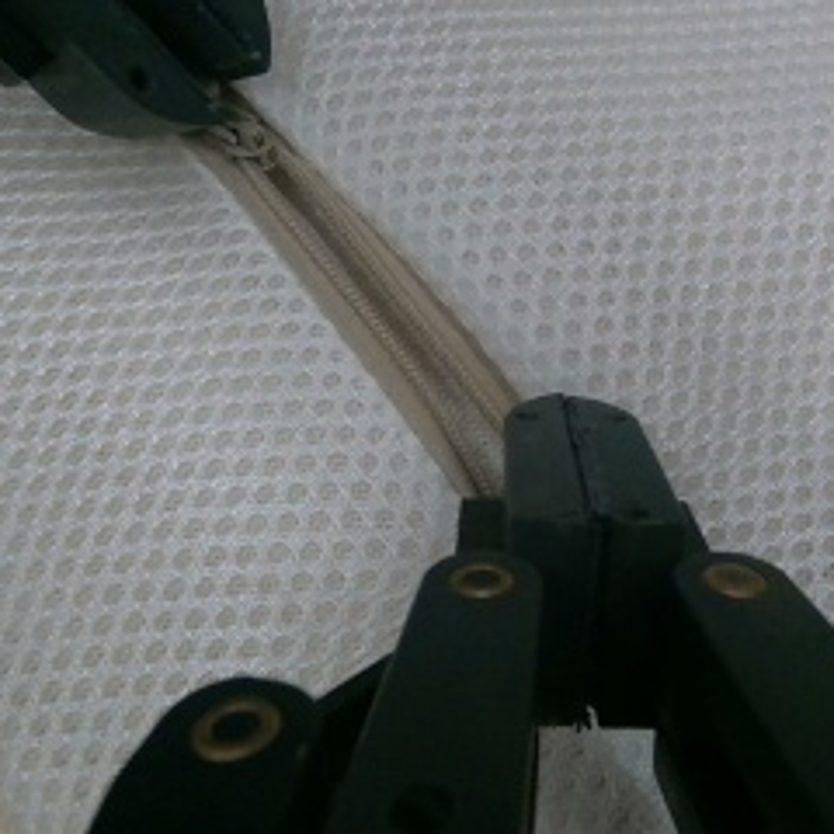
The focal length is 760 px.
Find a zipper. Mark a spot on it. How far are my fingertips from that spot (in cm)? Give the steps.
Where the fingertips would meet: pixel (559, 460), depth ~ 11.2 cm
Zipper: pixel (443, 380), depth ~ 10.8 cm
Ahead = object depth - fingertip depth = 10.8 - 11.2 = -0.4 cm
Right of the fingertips ~ -1.7 cm
Down from the fingertips ~ -1.2 cm
Distance = sqrt(ahead**2 + right**2 + down**2) = sqrt((-0.4)**2 + (-1.7)**2 + (-1.2)**2) = 2.1 cm
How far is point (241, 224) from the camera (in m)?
0.132
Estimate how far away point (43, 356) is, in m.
0.125
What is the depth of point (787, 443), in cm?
12.3
